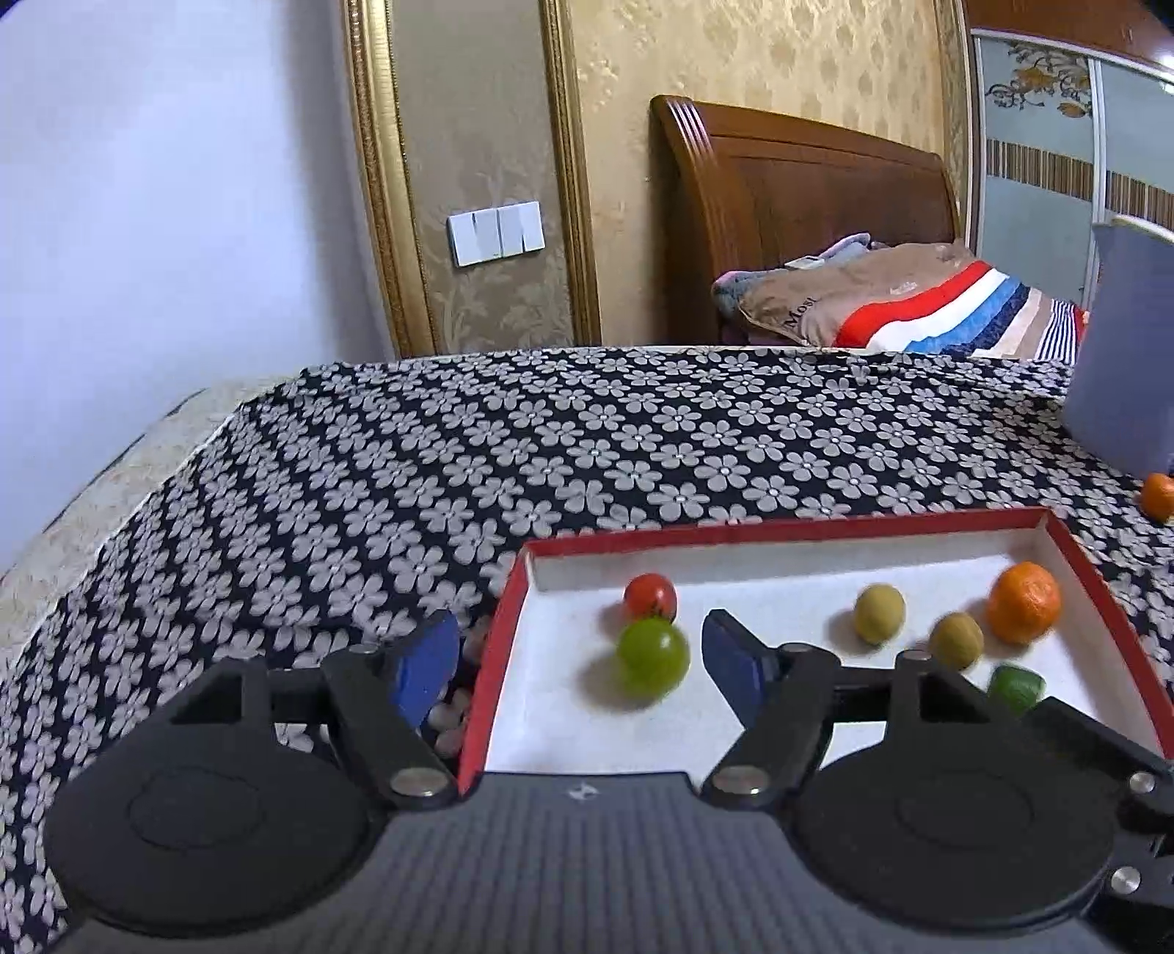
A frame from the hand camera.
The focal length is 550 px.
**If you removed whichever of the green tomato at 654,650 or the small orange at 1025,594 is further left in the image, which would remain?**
the small orange

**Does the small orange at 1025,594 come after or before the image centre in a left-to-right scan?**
after

